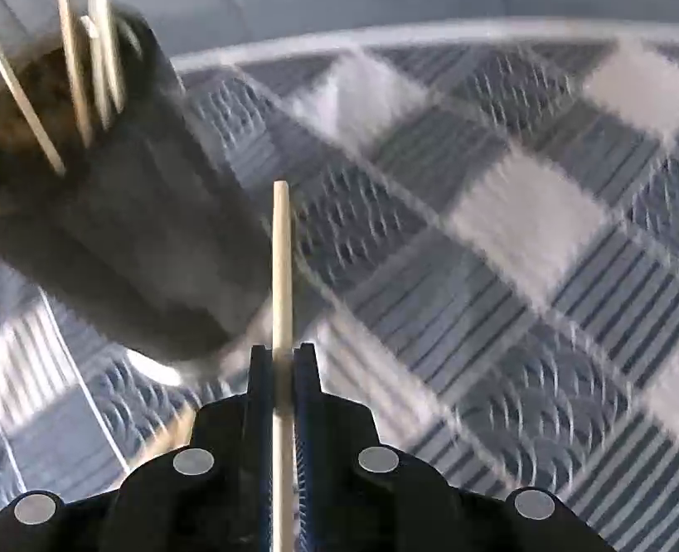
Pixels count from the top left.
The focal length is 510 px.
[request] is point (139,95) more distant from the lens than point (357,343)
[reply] No
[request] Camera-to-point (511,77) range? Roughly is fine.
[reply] Approximately 0.32 m
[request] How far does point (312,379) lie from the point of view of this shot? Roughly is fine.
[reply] Approximately 0.11 m
